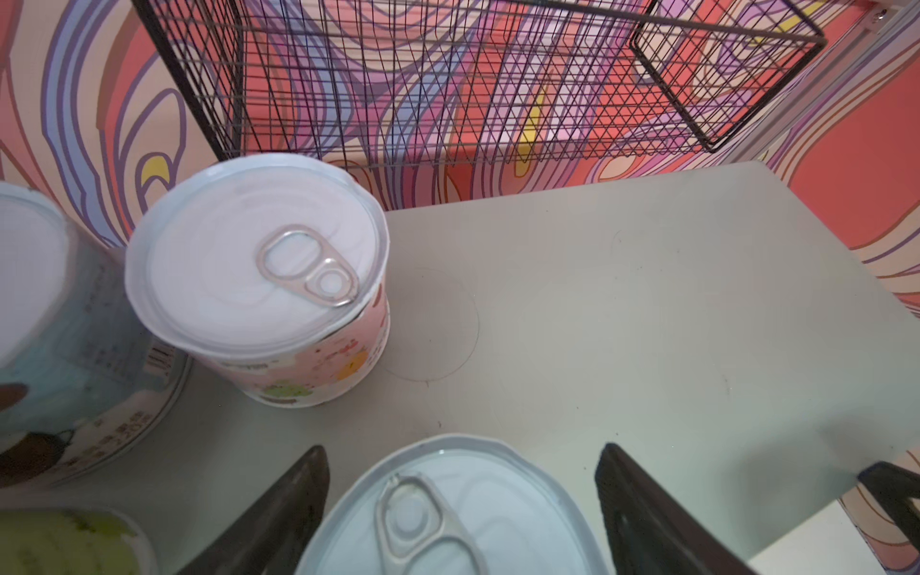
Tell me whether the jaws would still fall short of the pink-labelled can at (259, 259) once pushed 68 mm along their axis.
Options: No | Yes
No
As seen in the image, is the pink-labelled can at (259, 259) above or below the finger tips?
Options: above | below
above
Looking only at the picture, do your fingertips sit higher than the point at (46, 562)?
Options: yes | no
yes
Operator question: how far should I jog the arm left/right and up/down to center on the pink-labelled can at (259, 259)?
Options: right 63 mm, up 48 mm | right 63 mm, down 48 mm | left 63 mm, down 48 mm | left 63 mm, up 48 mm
left 63 mm, up 48 mm
